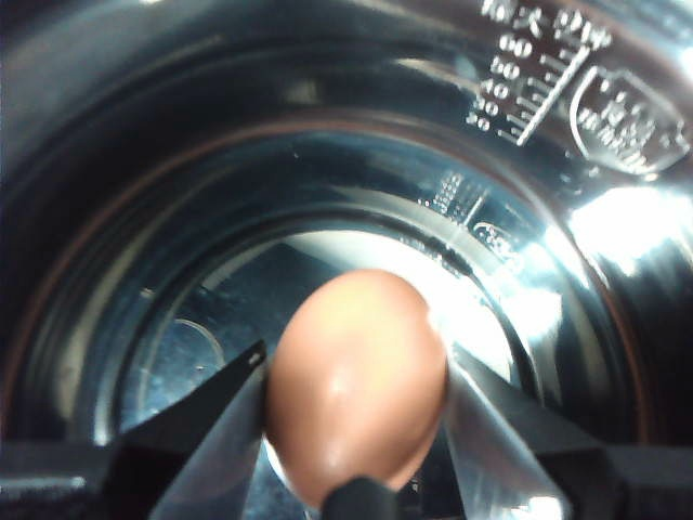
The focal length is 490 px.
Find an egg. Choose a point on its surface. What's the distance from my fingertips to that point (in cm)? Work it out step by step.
Where the fingertips would meet: pixel (354, 352), depth ≈ 13.4 cm
Egg: pixel (357, 379), depth ≈ 9.9 cm
Forward = object depth − fingertip depth = 9.9 − 13.4 = -3.5 cm
Right of the fingertips ≈ 0.1 cm
Down from the fingertips ≈ -0.1 cm
Straight-line distance = √(forward² + right² + down²) = √((-3.5)² + 0.1² + (-0.1)²) = 3.5 cm
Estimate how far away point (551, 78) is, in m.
0.118
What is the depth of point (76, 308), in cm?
16.3
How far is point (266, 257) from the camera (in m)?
0.202
